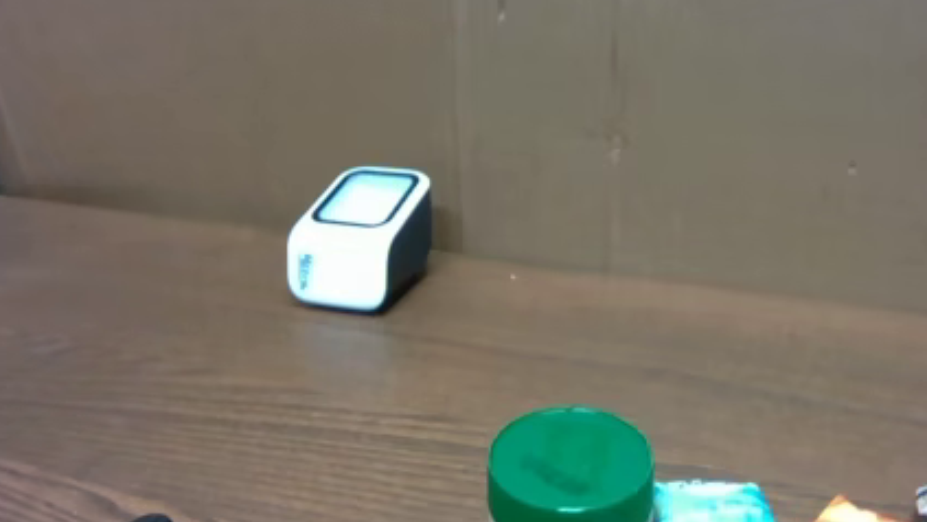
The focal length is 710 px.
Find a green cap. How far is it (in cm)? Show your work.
Pixel: (570, 455)
Edge pixels: (489, 482), (651, 482)
Apparent span = 651 − 489 = 162 px
Real span ≈ 6.0 cm
Distance from the camera = focal length × real span / apparent span = 710 × 6.0 / 162 = 26.3 cm
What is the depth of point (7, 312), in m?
0.58
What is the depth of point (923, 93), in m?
0.52
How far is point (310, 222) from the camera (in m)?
0.58
